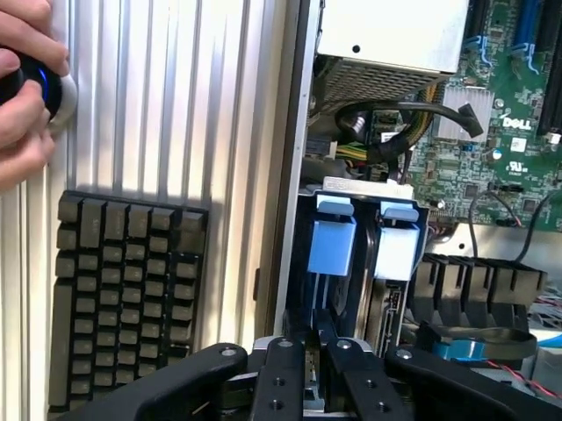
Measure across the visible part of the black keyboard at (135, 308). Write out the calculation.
Actual size ≈ 11.8 cm
Opposite edges: (54, 304), (196, 311)
Size in pixels = √((196 − 54)² + (311 − 304)²) = 142 px
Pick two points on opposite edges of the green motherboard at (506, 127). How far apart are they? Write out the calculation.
Actual size ≈ 15.6 cm
Opposite edges: (460, 221), (544, 53)
Size in pixels = √((544 − 460)² + (221 − 53)²) = 188 px
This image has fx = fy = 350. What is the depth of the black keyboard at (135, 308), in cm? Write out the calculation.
Distance = focal length × actual size / size in pixels = 350 × 11.8 / 142 = 29.1 cm
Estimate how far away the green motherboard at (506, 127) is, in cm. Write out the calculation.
Distance = focal length × actual size / size in pixels = 350 × 15.6 / 188 = 29.0 cm
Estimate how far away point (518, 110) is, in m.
0.296
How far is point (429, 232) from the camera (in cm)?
30.0
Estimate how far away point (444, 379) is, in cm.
8.6
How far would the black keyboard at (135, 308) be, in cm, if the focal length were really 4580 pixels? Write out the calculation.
Distance = focal length × actual size / size in pixels = 4580 × 11.8 / 142 = 380.6 cm
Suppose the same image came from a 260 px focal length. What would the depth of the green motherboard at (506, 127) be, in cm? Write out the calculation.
Distance = focal length × actual size / size in pixels = 260 × 15.6 / 188 = 21.6 cm
